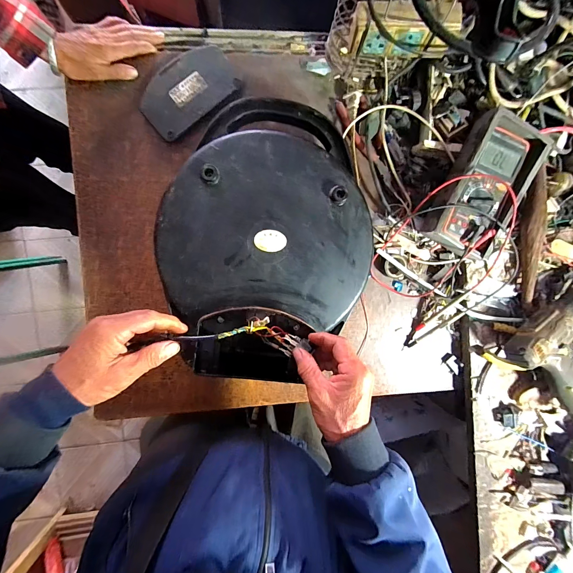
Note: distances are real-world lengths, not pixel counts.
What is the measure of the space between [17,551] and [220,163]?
1783 millimetres

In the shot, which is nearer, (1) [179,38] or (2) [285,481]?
(2) [285,481]

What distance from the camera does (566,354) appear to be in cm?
46.5

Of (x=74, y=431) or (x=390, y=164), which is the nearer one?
(x=390, y=164)

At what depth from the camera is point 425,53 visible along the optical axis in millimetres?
414

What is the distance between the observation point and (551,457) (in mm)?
535

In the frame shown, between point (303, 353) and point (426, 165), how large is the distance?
0.415 m

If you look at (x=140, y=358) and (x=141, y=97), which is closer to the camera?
(x=140, y=358)

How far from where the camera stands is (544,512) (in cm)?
55.6

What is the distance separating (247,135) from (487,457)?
0.688 m

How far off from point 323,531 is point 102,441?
1376 mm

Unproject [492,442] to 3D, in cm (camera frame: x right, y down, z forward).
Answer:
(37.9, 28.6, 54.2)

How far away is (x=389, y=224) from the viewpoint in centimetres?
51.5

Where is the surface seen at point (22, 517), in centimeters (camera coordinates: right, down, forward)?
(-108.5, 95.0, 121.2)

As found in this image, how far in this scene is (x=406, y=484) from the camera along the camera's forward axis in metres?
0.313

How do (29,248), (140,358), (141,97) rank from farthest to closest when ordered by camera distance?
(29,248) > (141,97) > (140,358)

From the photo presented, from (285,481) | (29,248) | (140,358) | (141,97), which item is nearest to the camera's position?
(140,358)

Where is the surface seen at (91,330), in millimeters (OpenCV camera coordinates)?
(-201, 46, 305)

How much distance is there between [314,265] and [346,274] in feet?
0.159

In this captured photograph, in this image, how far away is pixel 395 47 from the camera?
0.407m

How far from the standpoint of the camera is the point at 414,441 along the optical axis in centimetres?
134.5

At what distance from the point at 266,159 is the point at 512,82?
40.5 cm

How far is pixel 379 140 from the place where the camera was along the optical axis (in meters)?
0.509
